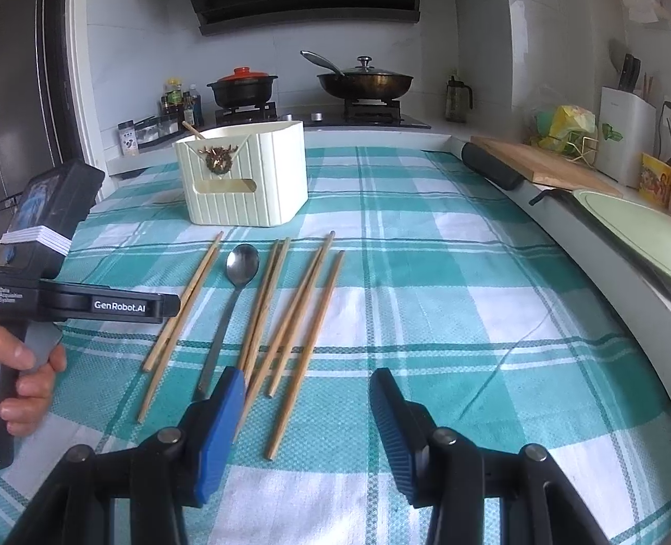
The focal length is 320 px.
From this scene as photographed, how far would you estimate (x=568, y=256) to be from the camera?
13.52 inches

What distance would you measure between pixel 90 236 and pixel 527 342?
625 millimetres

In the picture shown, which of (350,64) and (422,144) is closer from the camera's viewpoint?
(422,144)

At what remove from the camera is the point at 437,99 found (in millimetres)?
1191

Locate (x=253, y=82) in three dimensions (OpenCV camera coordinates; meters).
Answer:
(-0.254, -0.637, 0.907)

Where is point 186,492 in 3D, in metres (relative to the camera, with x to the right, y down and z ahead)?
(-0.035, 0.053, 0.058)

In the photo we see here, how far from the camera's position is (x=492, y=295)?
0.924 ft

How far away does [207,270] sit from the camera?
0.32 meters

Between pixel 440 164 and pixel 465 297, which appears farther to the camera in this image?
pixel 440 164

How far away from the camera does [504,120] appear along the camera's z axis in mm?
827

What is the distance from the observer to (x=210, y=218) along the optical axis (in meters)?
0.42

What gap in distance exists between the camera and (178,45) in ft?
3.43

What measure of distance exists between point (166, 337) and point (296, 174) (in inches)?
11.14

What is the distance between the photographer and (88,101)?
64.1 cm

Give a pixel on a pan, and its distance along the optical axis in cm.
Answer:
[365, 79], 84.3 cm

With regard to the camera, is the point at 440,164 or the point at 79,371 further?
the point at 440,164

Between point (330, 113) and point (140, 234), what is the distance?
954 millimetres

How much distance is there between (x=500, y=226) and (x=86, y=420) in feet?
1.68

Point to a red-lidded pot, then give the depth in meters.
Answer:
[243,84], 0.894 meters
